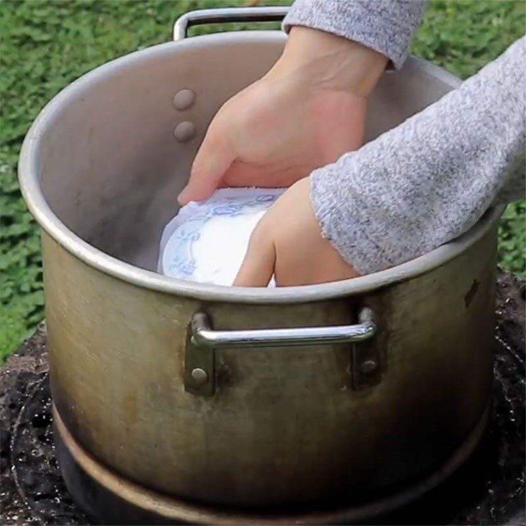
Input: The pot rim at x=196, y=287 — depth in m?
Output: 1.184 m
